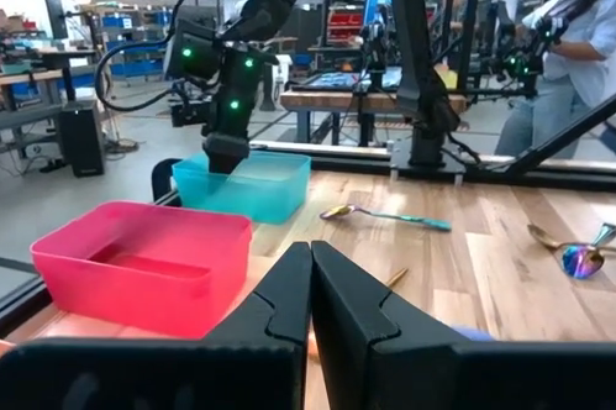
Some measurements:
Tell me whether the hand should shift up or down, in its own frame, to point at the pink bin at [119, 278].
down
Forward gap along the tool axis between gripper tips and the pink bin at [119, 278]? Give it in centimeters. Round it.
21 centimeters
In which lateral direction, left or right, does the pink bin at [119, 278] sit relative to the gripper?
left
